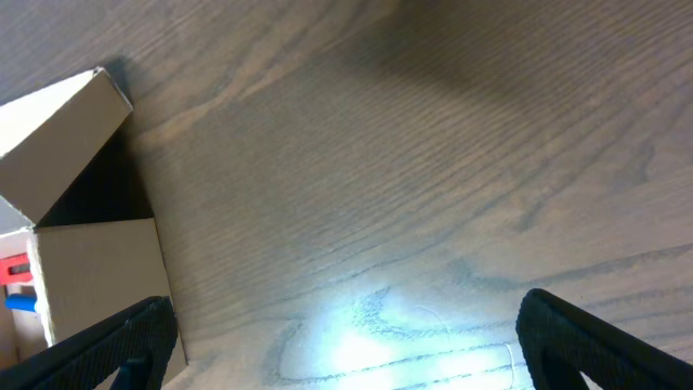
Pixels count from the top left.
### Depth check: which is nearer the camera, pixel (x=550, y=298) or pixel (x=104, y=203)?
pixel (x=550, y=298)

### Which is at less depth: pixel (x=638, y=323) or pixel (x=108, y=153)?
pixel (x=638, y=323)

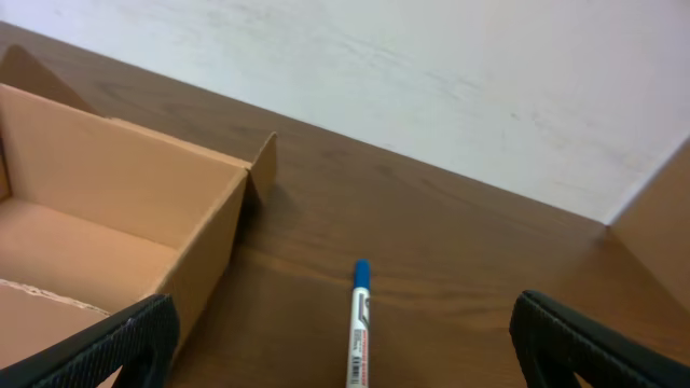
### Depth check: which is nearer the camera, pixel (x=254, y=329) or pixel (x=306, y=38)?
pixel (x=254, y=329)

### Which is at less depth: pixel (x=297, y=338) or pixel (x=402, y=265)?
pixel (x=297, y=338)

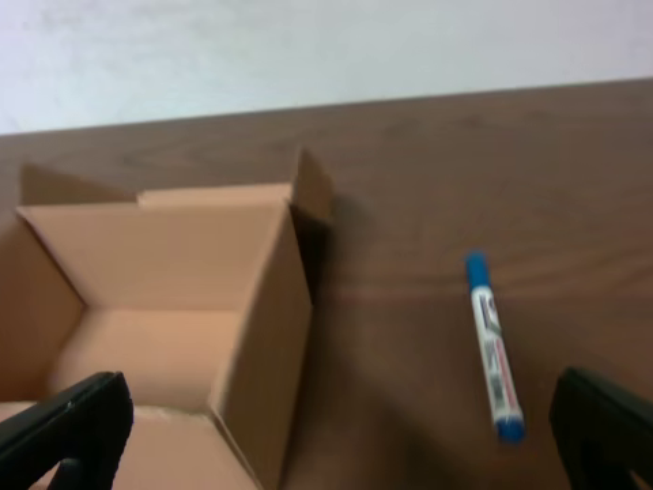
### Depth check: which is nearer the camera, pixel (x=460, y=453) or pixel (x=521, y=191)?
pixel (x=460, y=453)

### Which is at less depth: pixel (x=22, y=421) or pixel (x=279, y=377)?
pixel (x=22, y=421)

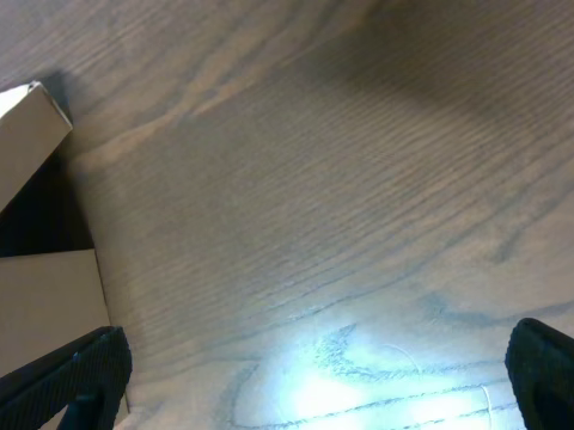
### Depth check: which is nearer the camera, pixel (x=113, y=355) or pixel (x=402, y=106)?
pixel (x=113, y=355)

### Which is at less depth: pixel (x=209, y=98) or pixel (x=423, y=158)?
pixel (x=423, y=158)

